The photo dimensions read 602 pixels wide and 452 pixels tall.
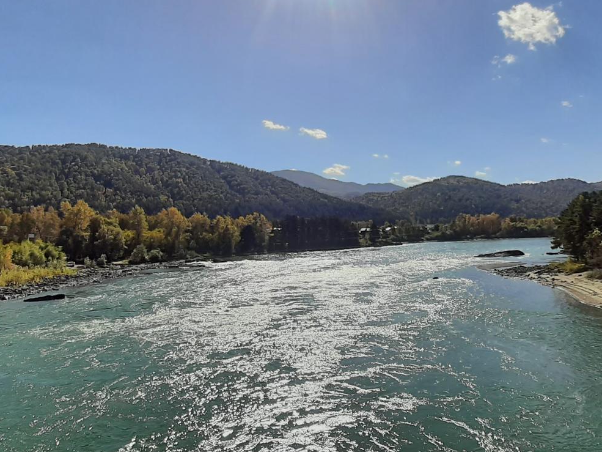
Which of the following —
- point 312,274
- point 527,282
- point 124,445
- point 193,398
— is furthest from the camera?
point 312,274

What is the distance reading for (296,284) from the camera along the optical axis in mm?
52242

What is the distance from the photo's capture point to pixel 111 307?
3814 centimetres

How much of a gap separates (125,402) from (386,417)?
34.3ft

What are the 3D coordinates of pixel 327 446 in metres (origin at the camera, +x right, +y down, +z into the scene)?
(0.84, 7.15, 13.74)

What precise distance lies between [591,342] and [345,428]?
18.4 metres

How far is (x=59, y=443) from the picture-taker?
14.1m

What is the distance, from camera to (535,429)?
48.4ft

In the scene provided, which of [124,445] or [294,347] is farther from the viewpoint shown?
[294,347]

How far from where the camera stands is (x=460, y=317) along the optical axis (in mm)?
32064

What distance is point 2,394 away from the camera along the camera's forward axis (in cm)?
1836

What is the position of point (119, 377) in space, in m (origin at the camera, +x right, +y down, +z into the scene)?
(-8.65, 7.22, 19.86)

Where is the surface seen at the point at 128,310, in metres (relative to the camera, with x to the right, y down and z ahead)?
(-15.25, 7.48, 36.78)

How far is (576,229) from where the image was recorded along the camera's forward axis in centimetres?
6043

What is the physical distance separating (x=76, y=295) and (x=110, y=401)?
1340 inches

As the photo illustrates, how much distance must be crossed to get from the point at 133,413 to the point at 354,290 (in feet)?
106

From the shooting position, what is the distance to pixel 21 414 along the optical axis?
1633cm

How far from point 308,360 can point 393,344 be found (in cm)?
568

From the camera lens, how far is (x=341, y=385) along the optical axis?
18.7 m

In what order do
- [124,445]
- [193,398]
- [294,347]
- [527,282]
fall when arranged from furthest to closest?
[527,282]
[294,347]
[193,398]
[124,445]

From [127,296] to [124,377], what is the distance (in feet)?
88.3

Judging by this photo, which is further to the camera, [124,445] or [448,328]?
[448,328]

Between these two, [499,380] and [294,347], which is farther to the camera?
[294,347]
